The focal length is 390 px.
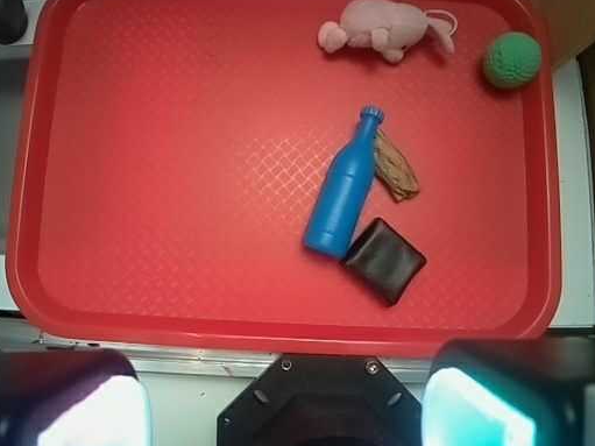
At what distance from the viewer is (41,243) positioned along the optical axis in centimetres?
27.9

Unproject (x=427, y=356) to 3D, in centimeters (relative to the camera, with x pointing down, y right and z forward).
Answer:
(9.4, 9.2, 26.9)

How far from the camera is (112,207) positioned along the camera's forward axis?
285 mm

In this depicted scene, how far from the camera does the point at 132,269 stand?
28.0 cm

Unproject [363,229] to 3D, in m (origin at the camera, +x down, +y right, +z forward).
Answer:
(0.005, 0.049, 0.289)

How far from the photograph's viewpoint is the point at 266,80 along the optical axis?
11.98 inches

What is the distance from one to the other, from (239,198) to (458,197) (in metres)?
0.166

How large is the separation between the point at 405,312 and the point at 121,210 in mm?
227

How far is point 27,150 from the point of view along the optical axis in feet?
0.901

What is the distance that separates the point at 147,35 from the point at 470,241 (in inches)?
11.97

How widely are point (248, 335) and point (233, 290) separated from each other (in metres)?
0.036

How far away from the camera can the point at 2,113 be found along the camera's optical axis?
295 millimetres

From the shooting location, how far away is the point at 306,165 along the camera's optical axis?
0.296m

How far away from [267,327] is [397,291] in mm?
95

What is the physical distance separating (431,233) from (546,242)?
0.083 m

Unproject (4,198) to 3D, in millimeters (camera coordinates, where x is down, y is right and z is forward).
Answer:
(-21, -236, 286)

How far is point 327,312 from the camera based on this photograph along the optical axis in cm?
28.1

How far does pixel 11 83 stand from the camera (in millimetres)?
298
